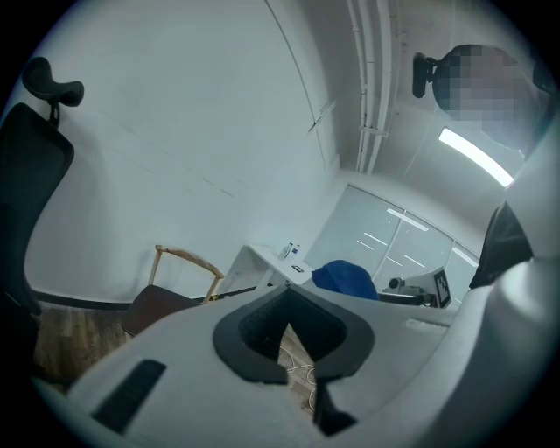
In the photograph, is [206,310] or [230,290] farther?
[230,290]

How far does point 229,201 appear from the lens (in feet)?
2.937

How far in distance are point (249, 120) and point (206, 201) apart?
585 mm

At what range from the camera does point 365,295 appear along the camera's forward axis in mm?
106

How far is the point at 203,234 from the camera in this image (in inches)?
32.97

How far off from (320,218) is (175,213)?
2038mm

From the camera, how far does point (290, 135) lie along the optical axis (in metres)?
1.022

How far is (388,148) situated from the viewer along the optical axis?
181.5 centimetres

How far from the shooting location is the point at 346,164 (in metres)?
2.318

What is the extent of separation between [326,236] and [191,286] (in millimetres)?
1939

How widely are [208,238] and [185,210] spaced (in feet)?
0.943

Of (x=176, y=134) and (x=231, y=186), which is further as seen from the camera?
(x=231, y=186)

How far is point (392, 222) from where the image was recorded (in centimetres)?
178.0

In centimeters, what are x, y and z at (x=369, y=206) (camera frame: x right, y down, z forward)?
(143.9, -25.8, 198.4)

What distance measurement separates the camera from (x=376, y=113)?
1.107 meters

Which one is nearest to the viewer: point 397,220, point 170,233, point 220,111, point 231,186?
point 220,111

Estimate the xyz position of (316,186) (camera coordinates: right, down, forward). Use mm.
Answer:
(473, -519, 1862)
